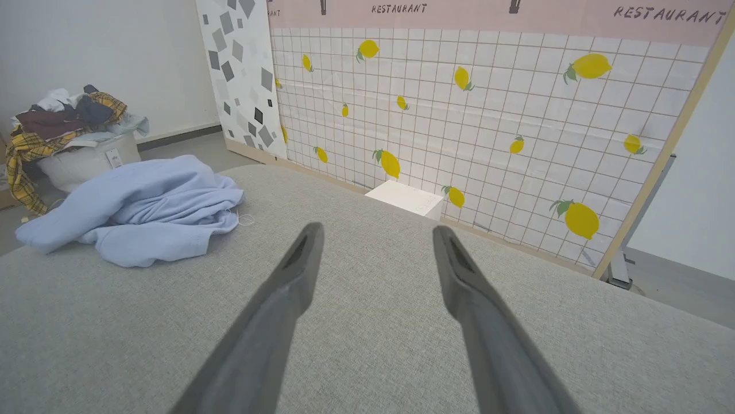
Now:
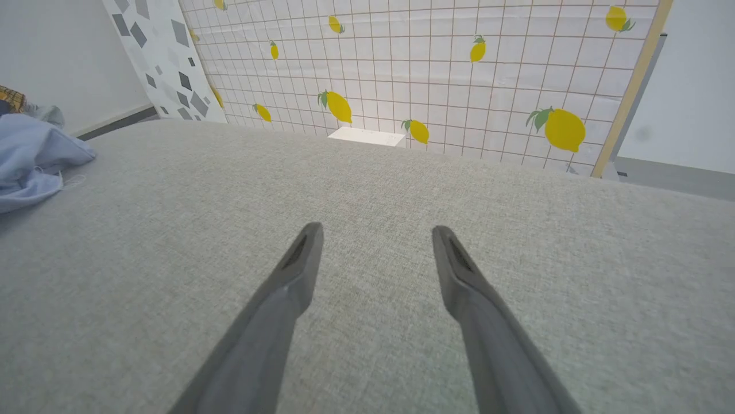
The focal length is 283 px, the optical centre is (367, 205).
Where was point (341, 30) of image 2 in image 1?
[406, 107]
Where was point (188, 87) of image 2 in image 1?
[260, 121]
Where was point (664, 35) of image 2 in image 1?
[673, 156]
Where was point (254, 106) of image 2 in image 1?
[315, 148]
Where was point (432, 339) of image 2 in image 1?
hidden
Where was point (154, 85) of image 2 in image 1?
[228, 112]
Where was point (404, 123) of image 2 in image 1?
[444, 188]
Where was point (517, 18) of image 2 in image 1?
[552, 128]
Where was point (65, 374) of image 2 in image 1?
[309, 345]
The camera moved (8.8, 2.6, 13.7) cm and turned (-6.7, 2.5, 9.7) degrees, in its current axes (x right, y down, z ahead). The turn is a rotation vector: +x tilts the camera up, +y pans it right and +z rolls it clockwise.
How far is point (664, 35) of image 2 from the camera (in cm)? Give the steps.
Match in image 1: (673, 156)
Lens distortion: too large to triangulate
Estimated depth ~ 57.6 cm
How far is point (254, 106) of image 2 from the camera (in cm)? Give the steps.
Match in image 1: (315, 148)
Lens distortion: small
Without the rotation = (315, 148) rotated by (6.7, -2.5, -9.7) degrees = (288, 123)
Shift in x = 288 - 254 = 34 px
Pixels from centre = 288 - 367 = -79 px
Depth = (focal length * move right - pixels from centre * move ahead) / shift = (283 * 8.8 - (-79) * 13.7) / 34 = (2490.4 - (-1082.3)) / 34 = 3572.7 / 34 = 105.1 cm
